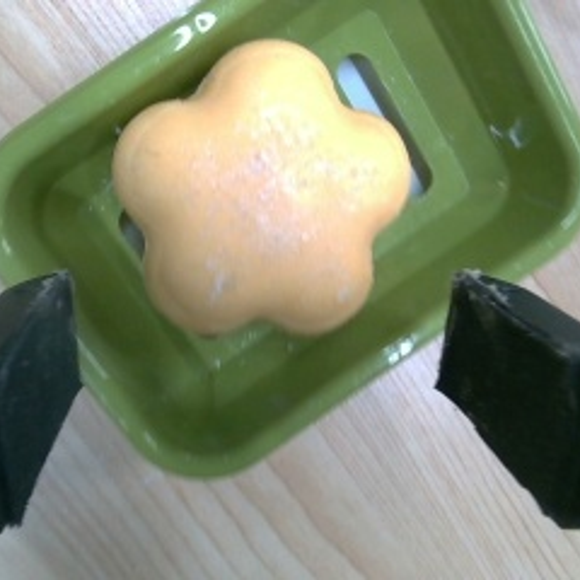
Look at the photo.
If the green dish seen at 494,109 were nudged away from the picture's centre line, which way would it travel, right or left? right
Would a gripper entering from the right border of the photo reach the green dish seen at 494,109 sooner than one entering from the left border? yes
